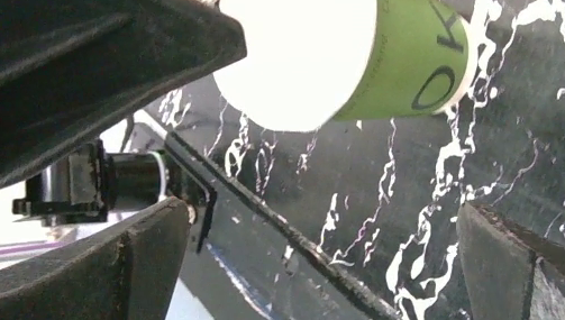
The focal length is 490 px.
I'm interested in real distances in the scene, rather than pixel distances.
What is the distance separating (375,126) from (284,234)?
13.0 centimetres

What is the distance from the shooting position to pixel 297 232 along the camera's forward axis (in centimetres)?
37.9

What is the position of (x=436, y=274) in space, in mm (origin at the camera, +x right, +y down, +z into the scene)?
(89, 66, 272)

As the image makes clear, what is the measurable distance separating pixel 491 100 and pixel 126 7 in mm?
192

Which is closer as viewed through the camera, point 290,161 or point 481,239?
point 481,239

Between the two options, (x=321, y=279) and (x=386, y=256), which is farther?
(x=321, y=279)

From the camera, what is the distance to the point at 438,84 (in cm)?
23.5

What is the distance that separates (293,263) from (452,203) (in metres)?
0.155

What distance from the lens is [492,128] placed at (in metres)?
0.244

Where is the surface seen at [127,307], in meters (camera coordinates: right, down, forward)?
(-0.034, 0.033, 0.115)

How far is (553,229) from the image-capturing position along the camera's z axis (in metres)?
0.219

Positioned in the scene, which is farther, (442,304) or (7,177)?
(442,304)

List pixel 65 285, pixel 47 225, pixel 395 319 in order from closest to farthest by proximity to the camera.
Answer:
pixel 65 285 → pixel 395 319 → pixel 47 225

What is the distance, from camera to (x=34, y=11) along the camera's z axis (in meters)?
0.114

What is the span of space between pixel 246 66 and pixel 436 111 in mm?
120

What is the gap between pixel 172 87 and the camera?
141mm

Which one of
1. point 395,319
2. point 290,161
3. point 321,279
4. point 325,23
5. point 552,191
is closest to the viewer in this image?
point 325,23

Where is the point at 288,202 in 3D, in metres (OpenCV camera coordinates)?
(0.006, 0.033, 0.382)

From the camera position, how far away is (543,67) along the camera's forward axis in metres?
0.223

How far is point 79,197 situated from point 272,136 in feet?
0.608

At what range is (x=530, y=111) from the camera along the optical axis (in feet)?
0.748

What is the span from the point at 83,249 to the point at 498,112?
0.686ft

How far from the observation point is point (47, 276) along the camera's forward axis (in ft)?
0.297
